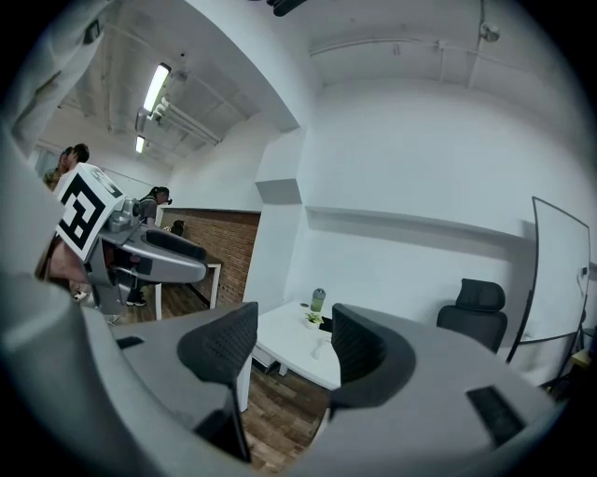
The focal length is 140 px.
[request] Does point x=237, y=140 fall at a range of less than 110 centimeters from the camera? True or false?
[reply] false
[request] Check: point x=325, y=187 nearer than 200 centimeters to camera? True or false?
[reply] true
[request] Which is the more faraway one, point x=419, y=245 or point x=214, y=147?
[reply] point x=214, y=147
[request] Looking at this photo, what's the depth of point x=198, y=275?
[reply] 14.6 centimeters
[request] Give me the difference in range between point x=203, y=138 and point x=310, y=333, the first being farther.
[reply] 149.1 centimeters
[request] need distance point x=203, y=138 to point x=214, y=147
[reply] 27.9 centimeters
